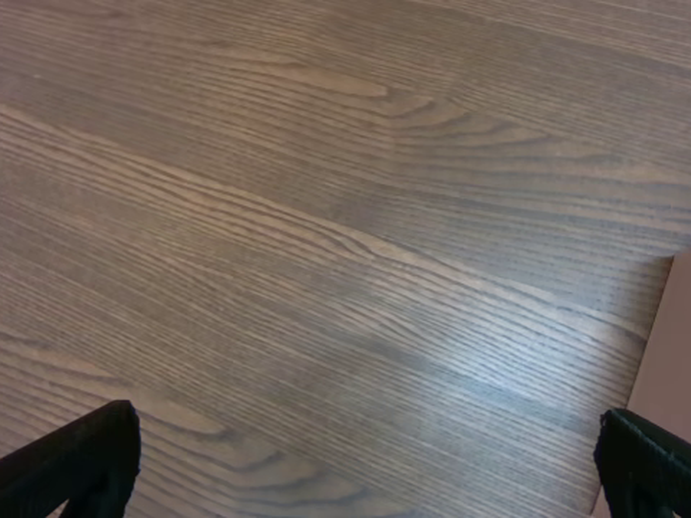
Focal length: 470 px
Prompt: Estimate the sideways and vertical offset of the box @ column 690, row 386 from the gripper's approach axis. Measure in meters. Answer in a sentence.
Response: In the end effector's frame, pointing the fingers straight at the box @ column 690, row 386 calls for a shift of 0.165 m to the right and 0.092 m down.

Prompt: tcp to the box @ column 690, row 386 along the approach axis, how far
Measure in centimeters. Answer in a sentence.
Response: Moving straight along its axis, the tool tip reaches the level of the box @ column 690, row 386 after 11.7 cm.

